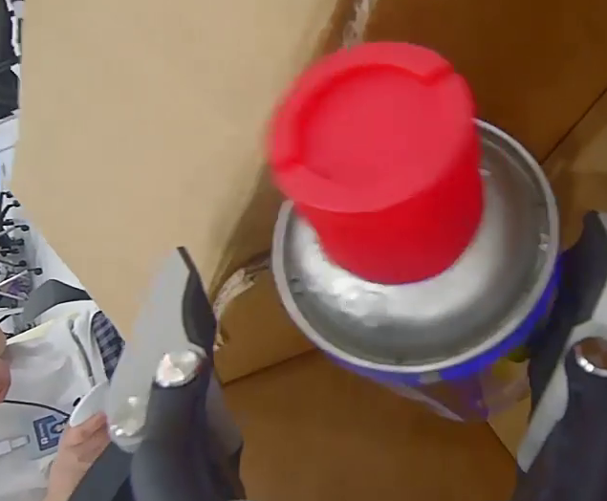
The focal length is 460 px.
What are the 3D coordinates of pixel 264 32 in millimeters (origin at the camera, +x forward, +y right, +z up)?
(107, -10, 50)

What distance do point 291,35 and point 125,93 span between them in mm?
71

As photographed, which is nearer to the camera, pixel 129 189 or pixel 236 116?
pixel 236 116

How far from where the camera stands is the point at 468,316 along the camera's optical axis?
7.7cm

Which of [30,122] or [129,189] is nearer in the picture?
[129,189]

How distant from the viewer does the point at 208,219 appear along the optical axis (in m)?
0.144

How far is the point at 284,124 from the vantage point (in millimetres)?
67

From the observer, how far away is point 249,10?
10.8 centimetres

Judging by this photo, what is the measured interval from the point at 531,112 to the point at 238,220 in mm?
112

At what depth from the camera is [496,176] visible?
0.081 meters

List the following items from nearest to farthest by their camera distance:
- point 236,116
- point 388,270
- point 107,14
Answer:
point 388,270 → point 236,116 → point 107,14

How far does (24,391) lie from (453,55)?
0.906 metres

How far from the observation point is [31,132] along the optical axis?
205 millimetres

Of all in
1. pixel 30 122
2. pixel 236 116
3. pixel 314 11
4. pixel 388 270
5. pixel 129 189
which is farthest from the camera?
pixel 30 122

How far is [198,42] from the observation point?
12.2 centimetres

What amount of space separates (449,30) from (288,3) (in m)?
0.038

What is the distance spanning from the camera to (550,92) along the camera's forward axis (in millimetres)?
149

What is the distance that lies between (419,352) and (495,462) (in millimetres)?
197

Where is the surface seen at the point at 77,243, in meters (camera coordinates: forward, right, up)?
(0.211, -0.095, 0.003)

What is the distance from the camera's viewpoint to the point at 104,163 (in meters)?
0.173

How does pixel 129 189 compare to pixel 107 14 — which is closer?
pixel 107 14

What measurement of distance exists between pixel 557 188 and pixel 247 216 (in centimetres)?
15.2

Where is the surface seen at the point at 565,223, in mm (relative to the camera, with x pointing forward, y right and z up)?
(199, 124, 13)
